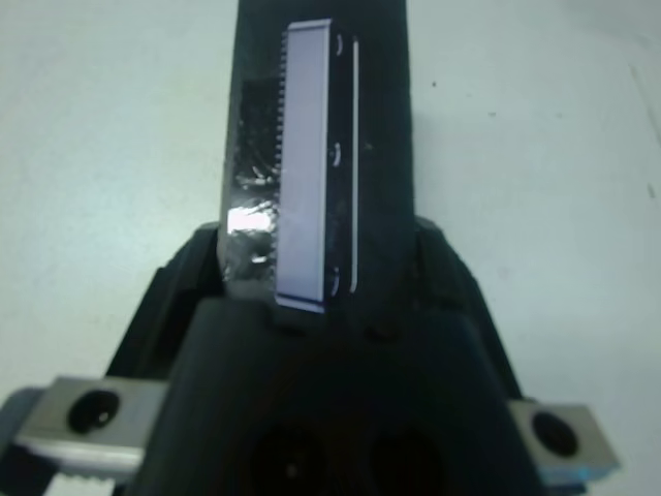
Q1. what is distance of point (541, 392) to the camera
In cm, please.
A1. From the viewpoint of this photo, point (541, 392) is 12.4 centimeters away.

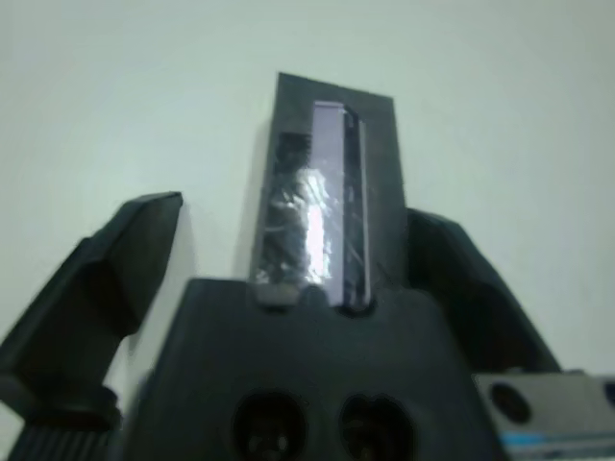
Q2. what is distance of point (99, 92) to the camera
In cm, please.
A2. From the viewpoint of this photo, point (99, 92) is 13.2 centimeters away.

